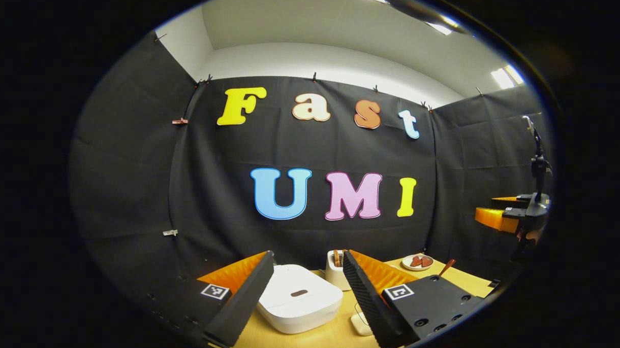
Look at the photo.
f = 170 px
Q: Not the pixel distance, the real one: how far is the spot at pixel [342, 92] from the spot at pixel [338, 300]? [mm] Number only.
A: 1252
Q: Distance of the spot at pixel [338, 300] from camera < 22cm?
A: Nope
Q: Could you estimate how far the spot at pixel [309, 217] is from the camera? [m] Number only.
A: 0.841
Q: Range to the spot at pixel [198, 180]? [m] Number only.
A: 0.754
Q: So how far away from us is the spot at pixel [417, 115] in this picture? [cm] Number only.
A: 109.4
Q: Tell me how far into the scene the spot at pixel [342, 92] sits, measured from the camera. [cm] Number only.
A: 99.2
